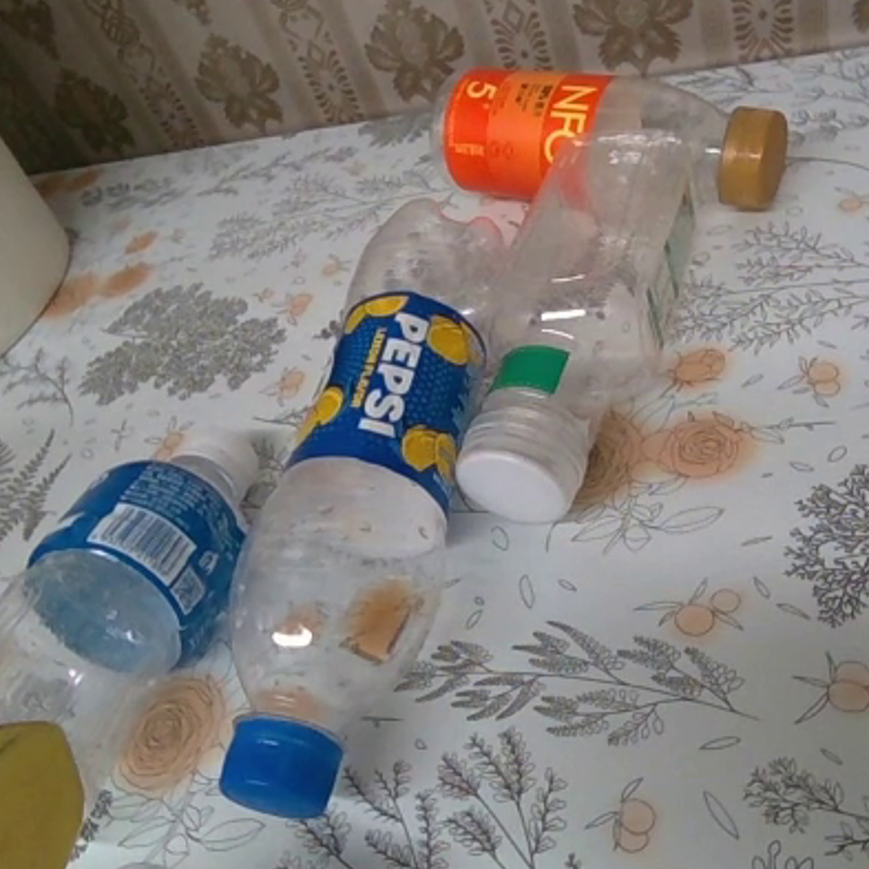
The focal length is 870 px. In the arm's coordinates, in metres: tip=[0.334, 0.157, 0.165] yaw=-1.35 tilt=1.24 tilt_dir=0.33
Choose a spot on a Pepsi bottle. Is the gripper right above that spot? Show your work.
Pepsi bottle: pixel (365, 474)
Where the gripper would land: below the picture
Gap right in the picture ≈ -0.068 m
Gap up in the picture ≈ 0.135 m
Picture right, in the arm's axes = (cos(yaw), sin(yaw)) = (cos(-1.35), sin(-1.35)) = (0.219, -0.976)
Picture up, in the arm's axes = (-sin(yaw), cos(yaw)) = (0.976, 0.219)
Move = gap right × picture right + gap up × picture up = -0.068 × (0.219, -0.976) + 0.135 × (0.976, 0.219) = (0.117, 0.096) m
New position = tip + move = (0.334, 0.157) + (0.117, 0.096) = (0.451, 0.253) m
Length of the move = √(0.117² + 0.096²) = 0.151 m
Lined up (within 0.02 m)? 0.151 ≥ 0.02, so no
